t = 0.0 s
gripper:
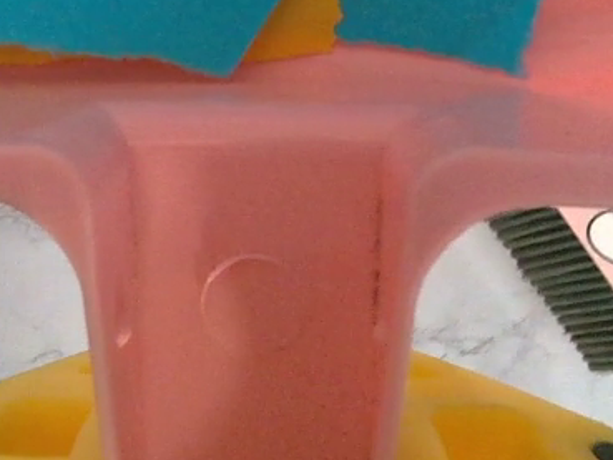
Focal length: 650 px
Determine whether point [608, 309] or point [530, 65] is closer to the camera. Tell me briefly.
Point [530, 65], I think.
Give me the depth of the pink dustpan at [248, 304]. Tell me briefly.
I'd say 59 millimeters.
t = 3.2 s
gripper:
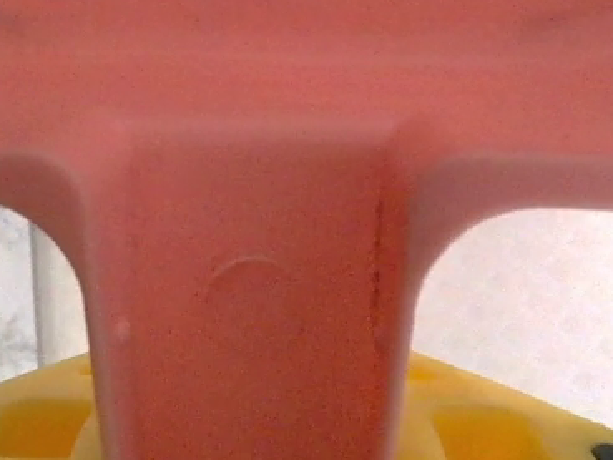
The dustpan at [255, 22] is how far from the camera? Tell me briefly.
About 76 millimeters.
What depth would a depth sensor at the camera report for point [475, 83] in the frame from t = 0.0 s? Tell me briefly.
The camera is 69 millimeters from point [475, 83] in the frame from t = 0.0 s.
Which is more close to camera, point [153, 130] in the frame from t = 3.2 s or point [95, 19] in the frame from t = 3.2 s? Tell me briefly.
Point [153, 130] in the frame from t = 3.2 s is closer.
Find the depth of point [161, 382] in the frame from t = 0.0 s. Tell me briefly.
About 61 millimeters.
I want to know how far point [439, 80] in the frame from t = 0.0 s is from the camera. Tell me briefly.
It's roughly 69 millimeters from the lens.
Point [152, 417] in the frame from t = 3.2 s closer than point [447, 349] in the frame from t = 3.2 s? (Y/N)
Y
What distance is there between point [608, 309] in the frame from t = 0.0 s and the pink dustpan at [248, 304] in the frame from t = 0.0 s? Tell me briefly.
Close to 398 millimeters.
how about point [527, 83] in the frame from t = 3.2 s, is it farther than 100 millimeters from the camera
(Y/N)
N
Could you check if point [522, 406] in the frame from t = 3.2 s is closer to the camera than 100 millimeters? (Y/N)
Y
